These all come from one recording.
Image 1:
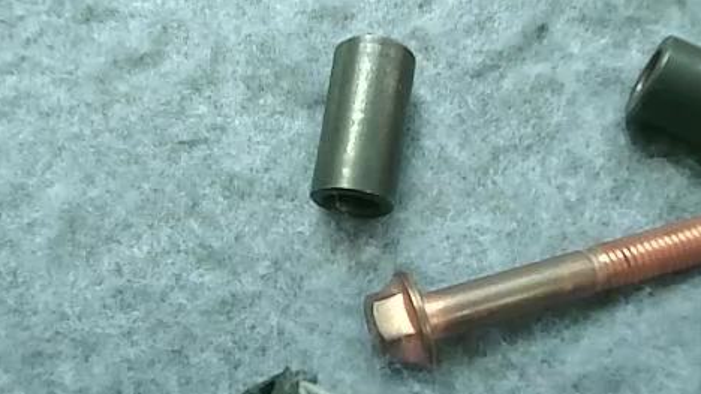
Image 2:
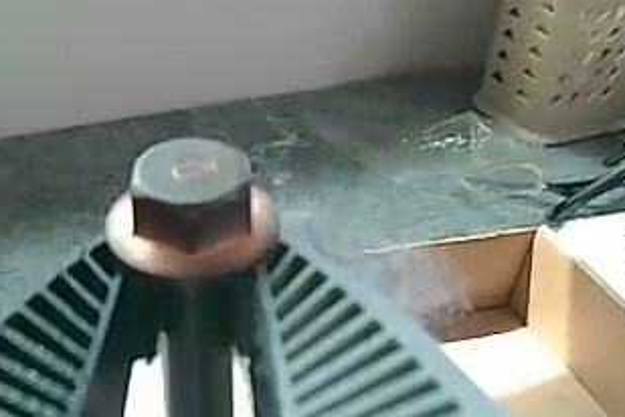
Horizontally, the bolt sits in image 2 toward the left.
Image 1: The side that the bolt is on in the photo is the right.
